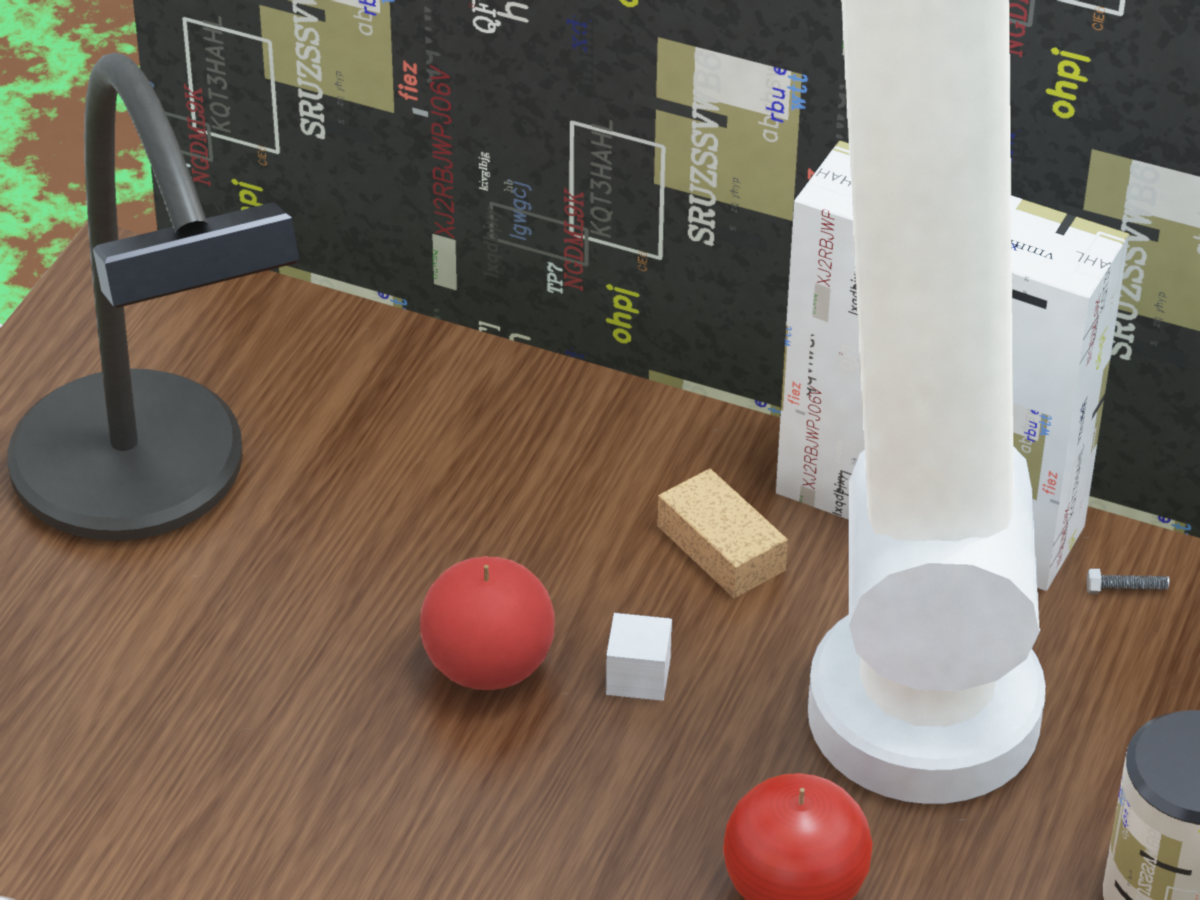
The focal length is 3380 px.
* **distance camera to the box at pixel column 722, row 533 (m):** 1.88
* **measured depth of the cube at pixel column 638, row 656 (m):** 1.81
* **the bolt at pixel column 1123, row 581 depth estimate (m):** 1.88
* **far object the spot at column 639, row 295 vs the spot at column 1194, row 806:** spot at column 639, row 295
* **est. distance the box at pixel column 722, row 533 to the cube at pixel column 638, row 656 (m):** 0.11
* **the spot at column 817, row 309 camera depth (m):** 1.83
